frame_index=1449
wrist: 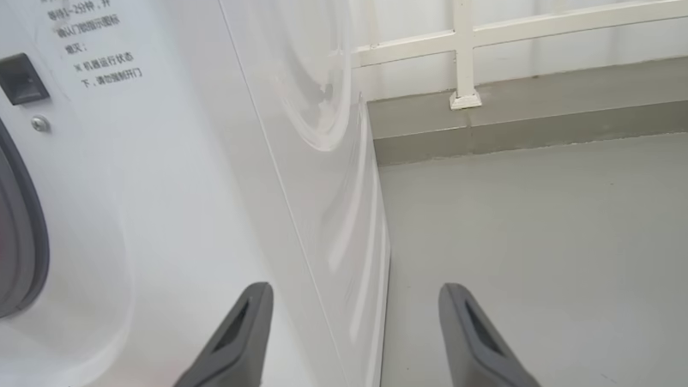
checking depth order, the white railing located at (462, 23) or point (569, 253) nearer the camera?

point (569, 253)

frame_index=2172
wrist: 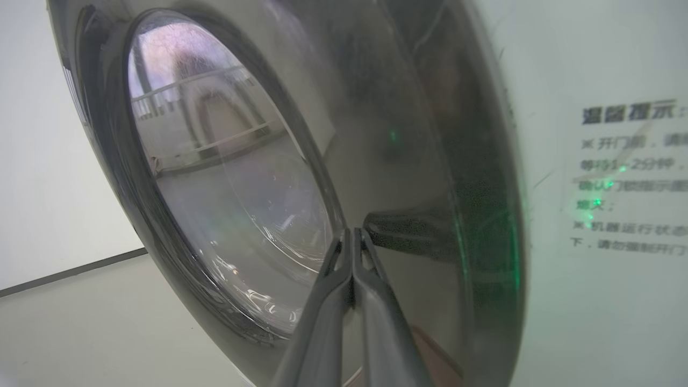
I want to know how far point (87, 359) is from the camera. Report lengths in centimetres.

78.3 cm

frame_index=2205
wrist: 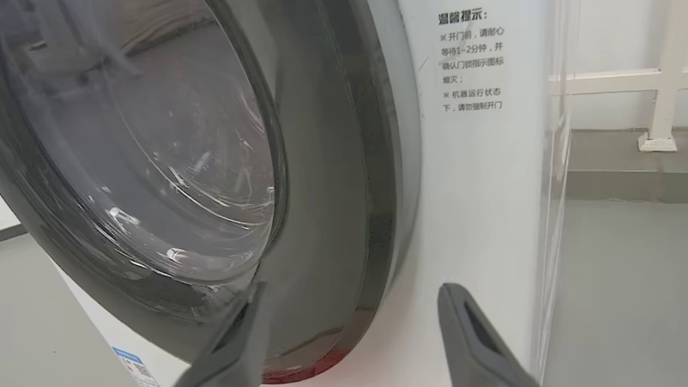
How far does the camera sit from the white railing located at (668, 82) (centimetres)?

87.8 cm

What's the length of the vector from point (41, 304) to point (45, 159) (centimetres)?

82.0 cm

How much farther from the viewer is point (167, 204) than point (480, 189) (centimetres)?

21.4 cm

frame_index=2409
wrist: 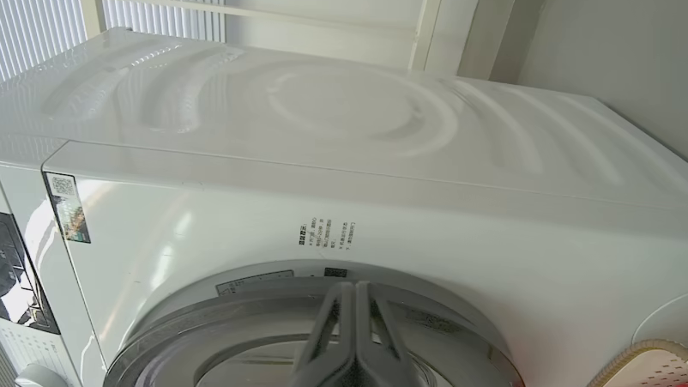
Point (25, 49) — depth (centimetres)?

114.5 cm

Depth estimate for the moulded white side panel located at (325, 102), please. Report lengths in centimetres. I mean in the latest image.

54.6 cm

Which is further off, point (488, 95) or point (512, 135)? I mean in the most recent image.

point (488, 95)

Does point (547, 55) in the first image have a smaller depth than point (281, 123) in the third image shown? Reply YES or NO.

NO

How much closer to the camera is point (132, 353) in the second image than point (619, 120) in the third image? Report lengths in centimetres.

22.2 cm

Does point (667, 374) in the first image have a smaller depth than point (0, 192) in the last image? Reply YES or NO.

NO

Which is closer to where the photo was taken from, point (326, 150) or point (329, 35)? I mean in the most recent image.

point (326, 150)

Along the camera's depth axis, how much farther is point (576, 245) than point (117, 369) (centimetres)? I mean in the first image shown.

37.1 cm

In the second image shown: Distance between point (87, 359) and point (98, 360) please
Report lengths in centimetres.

4.8 cm

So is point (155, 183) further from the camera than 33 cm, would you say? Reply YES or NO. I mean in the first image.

NO

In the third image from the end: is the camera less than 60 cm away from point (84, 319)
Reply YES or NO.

NO

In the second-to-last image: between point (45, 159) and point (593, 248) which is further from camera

point (593, 248)

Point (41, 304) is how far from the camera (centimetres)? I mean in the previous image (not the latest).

102.9 cm

